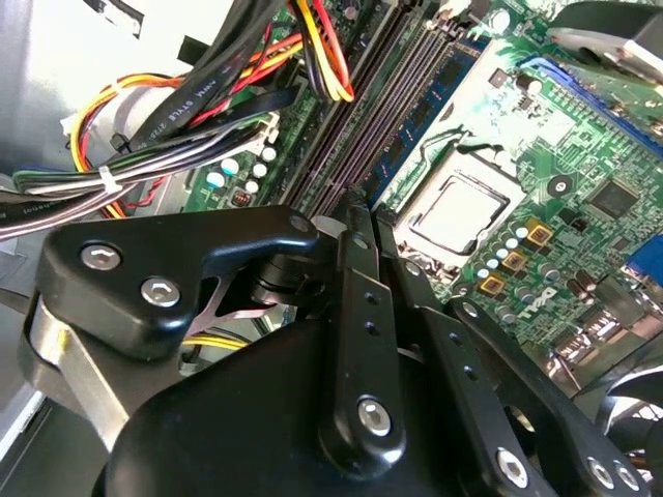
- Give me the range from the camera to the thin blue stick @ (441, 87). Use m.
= 0.159
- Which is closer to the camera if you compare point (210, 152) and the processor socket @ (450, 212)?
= point (210, 152)
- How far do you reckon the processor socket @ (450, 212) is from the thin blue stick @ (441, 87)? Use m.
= 0.063
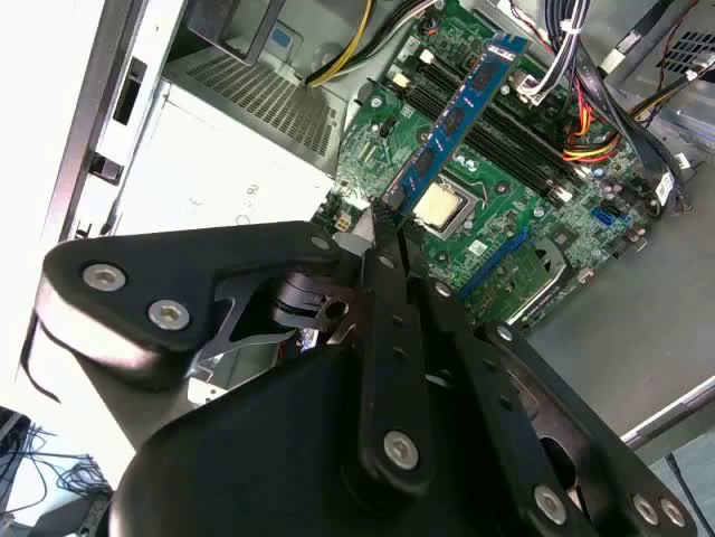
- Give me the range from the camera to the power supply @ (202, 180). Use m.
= 0.197
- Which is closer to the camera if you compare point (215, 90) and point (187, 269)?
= point (187, 269)
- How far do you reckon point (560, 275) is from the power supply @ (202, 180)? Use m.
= 0.239
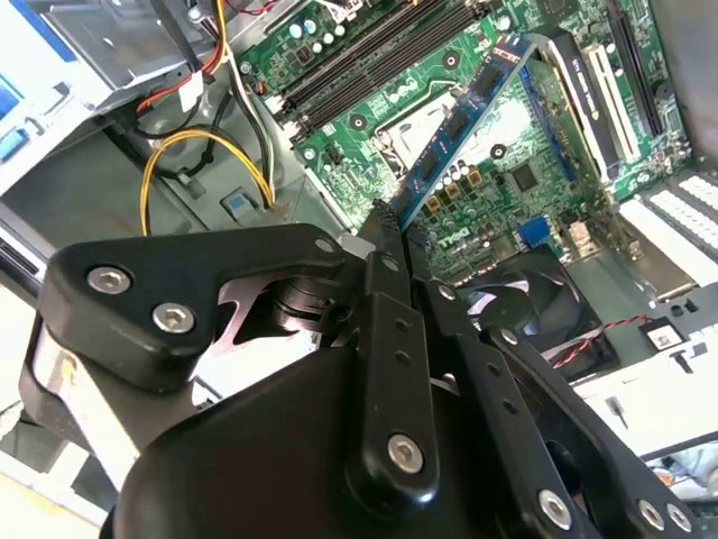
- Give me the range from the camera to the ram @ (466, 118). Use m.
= 0.151
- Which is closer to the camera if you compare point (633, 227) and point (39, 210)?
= point (39, 210)
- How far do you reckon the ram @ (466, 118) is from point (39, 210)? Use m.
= 0.221
